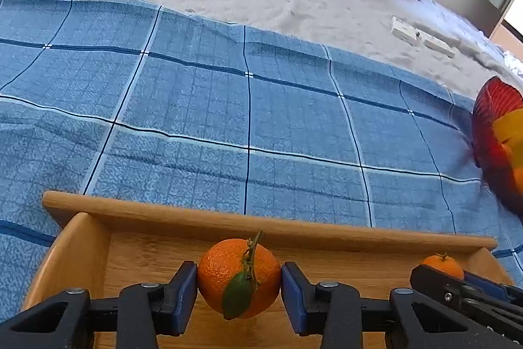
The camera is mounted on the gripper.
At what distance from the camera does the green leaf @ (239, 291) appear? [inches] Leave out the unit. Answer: 5
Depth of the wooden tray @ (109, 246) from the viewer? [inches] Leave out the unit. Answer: 7
